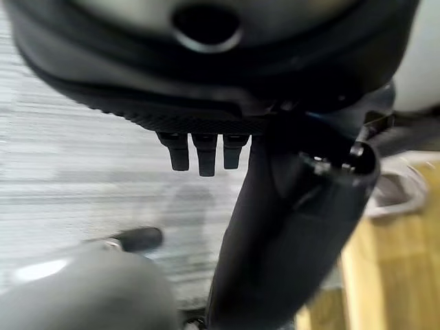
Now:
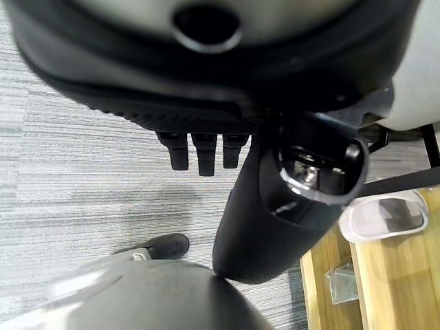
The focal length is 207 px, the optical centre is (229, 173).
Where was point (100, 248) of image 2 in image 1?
[83, 228]
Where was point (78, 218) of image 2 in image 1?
[62, 197]
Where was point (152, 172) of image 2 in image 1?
[139, 154]
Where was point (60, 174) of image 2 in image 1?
[47, 153]
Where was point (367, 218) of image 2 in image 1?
hidden
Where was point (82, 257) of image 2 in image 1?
[65, 236]
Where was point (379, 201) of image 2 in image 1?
hidden
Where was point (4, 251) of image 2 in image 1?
out of view
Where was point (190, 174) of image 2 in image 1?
hidden
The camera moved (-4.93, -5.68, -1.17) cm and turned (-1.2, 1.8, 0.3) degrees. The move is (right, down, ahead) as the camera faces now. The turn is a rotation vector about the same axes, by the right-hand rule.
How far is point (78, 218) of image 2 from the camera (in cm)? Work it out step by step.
Same point in image 1: (62, 197)
Lens distortion: small
Without the rotation = (62, 197) rotated by (1.2, -1.8, -0.3) degrees = (52, 194)
Shift in x = 52 - 78 = -26 px
Pixels from centre = 52 - 229 = -177 px
Depth = (focal length * move right - pixels from centre * move ahead) / shift = (207 * (-4.93) - (-177) * (-1.17)) / (-26) = (-1020.51 - 207.09) / (-26) = -1227.6 / (-26) = 47.2 cm
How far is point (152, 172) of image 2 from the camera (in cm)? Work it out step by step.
Same point in image 1: (139, 154)
Lens distortion: small
Without the rotation = (139, 154) rotated by (1.2, -1.8, -0.3) degrees = (131, 150)
Shift in y = 150 - 172 = -22 px
Pixels from centre = 150 - 173 = -23 px
Depth = (focal length * move down - pixels from centre * move ahead) / shift = (207 * (-5.68) - (-23) * (-1.17)) / (-22) = (-1175.76 - 26.91) / (-22) = -1202.67 / (-22) = 54.7 cm
